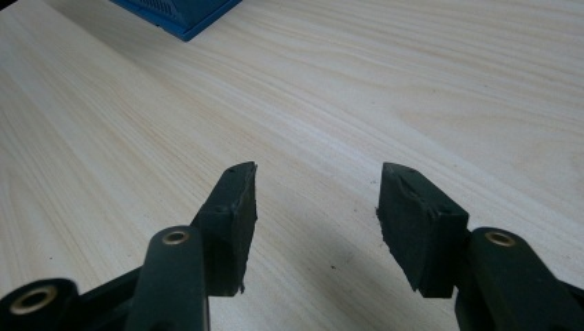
Operator: How far into the scene is the rack at (x=182, y=17), counting from the camera?
Robot: 23.6cm
Operator: How far does the rack at (x=182, y=17) sit from the spot at pixel (x=262, y=119)?
Robot: 12.5cm
Operator: In this picture, how far from the camera is the spot at pixel (x=117, y=255)?
Robot: 15.3cm
Operator: how about the spot at pixel (x=340, y=240), is it farther than 6cm from the camera
Answer yes or no.
Robot: Yes
Operator: Is the spot at pixel (x=313, y=312) set back farther from the camera than the spot at pixel (x=252, y=164)? Answer yes or no.
Robot: Yes
Operator: Need depth of the spot at pixel (x=262, y=119) from the camera.
Robot: 18.2cm
Operator: At what distance from the camera does the spot at pixel (x=223, y=69) appear?
Robot: 21.5cm
Operator: Estimate the camera's range to the spot at pixel (x=511, y=195).
Robot: 12.9cm
